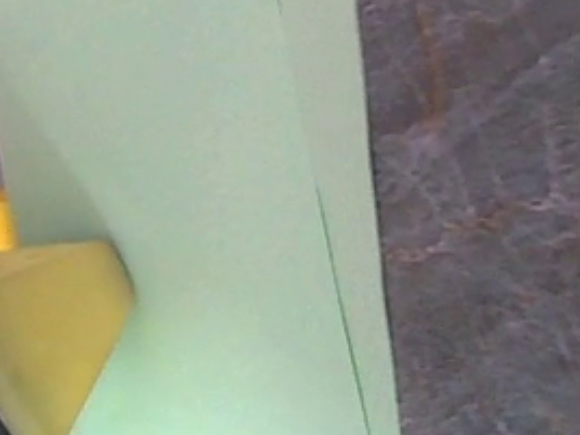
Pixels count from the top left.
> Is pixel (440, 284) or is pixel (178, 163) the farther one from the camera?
Pixel (178, 163).
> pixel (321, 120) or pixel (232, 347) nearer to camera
Pixel (321, 120).
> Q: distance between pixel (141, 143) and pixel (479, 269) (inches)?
2.9 in.
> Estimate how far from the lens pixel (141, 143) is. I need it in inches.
6.4 in.
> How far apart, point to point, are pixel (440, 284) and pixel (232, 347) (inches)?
1.9 in.
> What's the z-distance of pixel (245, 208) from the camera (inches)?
6.0 in.
